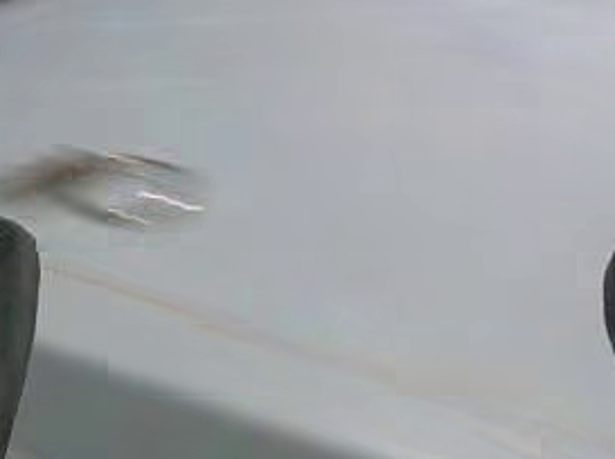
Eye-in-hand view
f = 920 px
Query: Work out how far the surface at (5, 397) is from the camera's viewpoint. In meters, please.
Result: Close to 0.091 meters.
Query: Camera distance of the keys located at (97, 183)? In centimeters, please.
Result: It's 31.1 centimeters away.
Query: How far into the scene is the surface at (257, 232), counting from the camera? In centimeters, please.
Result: About 29.6 centimeters from the camera.
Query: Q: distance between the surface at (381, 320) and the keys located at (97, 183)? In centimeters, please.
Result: Looks like 11.4 centimeters.
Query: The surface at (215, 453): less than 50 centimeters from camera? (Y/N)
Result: Y
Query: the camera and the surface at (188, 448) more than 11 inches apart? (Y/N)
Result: N
